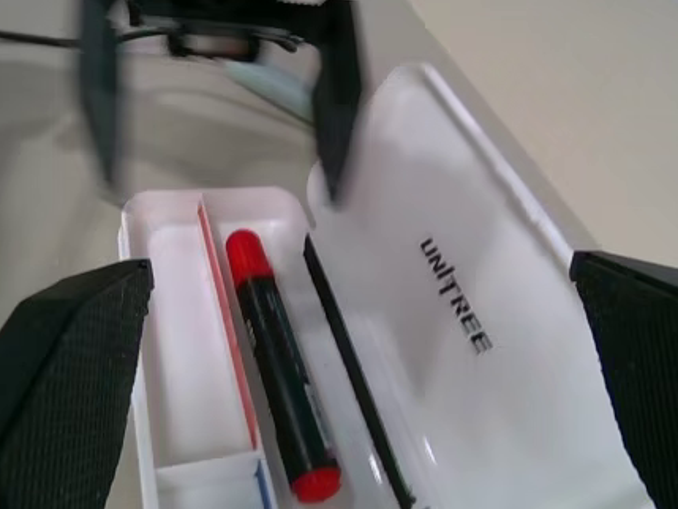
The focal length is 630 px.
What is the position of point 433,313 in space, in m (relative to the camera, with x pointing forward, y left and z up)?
(0.244, -0.036, -0.023)

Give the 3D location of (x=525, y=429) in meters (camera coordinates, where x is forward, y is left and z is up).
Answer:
(0.205, -0.060, -0.056)

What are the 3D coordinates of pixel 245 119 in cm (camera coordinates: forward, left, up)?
(38.3, 5.8, 8.4)

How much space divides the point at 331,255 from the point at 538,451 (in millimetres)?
132

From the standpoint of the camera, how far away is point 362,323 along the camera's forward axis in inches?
10.74

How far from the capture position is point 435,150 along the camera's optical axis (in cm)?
25.7

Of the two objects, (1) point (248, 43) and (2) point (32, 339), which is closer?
(2) point (32, 339)

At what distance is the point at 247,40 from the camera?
22.4cm

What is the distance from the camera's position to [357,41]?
21.6 cm

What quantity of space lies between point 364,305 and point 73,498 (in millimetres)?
208

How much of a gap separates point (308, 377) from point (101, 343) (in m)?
0.184

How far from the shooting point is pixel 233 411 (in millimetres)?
241

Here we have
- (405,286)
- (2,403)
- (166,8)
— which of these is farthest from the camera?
(405,286)

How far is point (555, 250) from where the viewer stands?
0.207 metres

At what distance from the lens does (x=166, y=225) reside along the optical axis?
0.298m

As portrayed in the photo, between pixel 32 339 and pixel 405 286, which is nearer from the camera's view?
pixel 32 339

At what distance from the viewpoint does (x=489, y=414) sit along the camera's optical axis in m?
0.217

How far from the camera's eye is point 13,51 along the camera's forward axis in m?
0.379

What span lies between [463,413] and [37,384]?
0.183m

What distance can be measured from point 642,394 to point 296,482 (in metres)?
0.157

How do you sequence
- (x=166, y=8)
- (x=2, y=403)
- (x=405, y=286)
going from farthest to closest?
(x=405, y=286) > (x=166, y=8) > (x=2, y=403)

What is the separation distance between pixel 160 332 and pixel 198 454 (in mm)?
57
